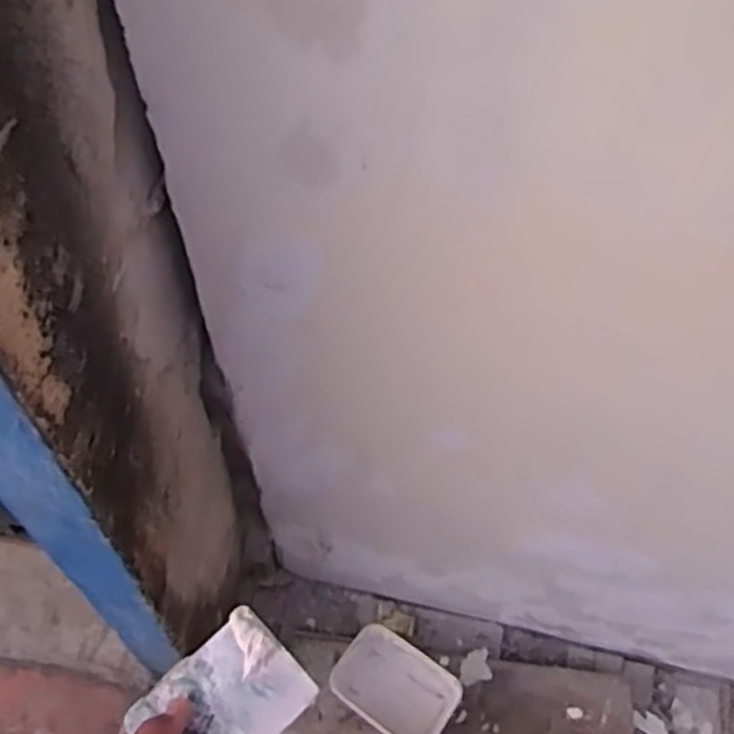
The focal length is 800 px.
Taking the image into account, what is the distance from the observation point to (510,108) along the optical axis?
594mm

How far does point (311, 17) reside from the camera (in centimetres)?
53.6

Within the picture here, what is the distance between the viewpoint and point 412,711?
4.519 ft

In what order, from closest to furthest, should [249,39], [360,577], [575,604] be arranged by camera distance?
[249,39]
[575,604]
[360,577]

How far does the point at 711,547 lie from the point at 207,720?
81.8 cm

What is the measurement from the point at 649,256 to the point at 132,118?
49.5cm

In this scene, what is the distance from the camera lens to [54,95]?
535 millimetres

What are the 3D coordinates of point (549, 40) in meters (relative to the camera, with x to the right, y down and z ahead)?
(0.123, -0.219, 0.546)

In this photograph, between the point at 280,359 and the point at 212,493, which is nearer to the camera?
the point at 280,359

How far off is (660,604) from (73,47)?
1.099 metres

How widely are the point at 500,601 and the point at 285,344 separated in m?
0.736

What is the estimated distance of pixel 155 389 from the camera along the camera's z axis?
2.734 feet

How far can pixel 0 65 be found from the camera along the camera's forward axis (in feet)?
1.545

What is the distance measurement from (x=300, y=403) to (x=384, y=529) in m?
0.376

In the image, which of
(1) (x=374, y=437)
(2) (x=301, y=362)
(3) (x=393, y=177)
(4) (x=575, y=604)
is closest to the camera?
(3) (x=393, y=177)

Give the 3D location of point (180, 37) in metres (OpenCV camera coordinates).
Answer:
(-0.133, -0.233, 0.573)

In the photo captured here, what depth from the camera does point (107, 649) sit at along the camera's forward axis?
1.400 metres

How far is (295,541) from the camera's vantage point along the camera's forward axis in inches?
53.39

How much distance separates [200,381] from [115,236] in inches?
12.75

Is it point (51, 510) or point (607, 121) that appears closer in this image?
point (607, 121)

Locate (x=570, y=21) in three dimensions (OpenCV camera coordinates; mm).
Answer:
(133, -227, 534)

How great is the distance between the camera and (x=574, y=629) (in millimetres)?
1398

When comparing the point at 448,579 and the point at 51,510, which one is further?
the point at 448,579
